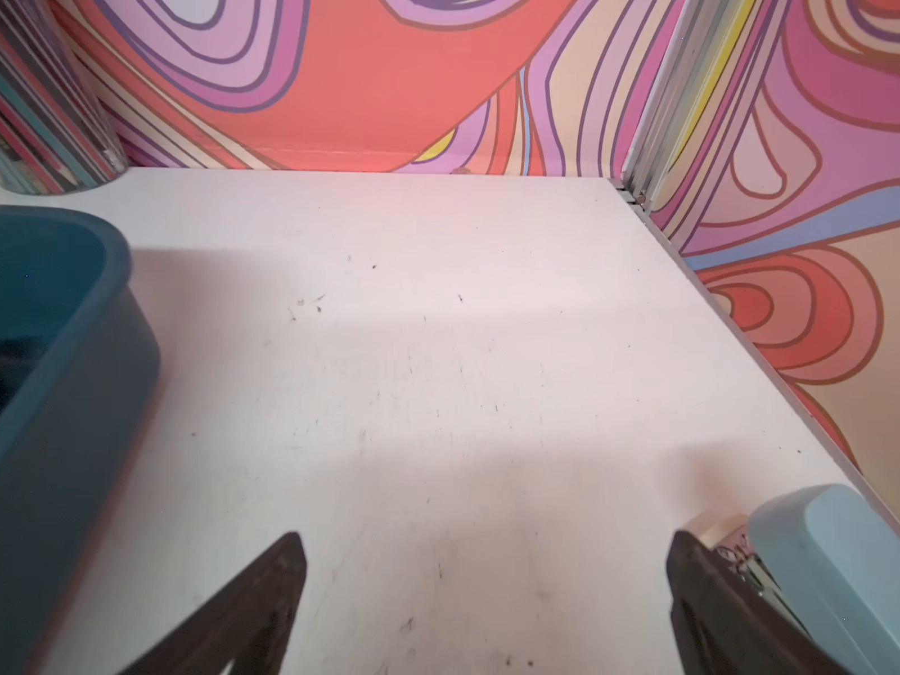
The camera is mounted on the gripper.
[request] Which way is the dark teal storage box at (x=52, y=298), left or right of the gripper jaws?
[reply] left
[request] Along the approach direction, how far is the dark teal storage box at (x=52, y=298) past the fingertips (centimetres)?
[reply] 11.5
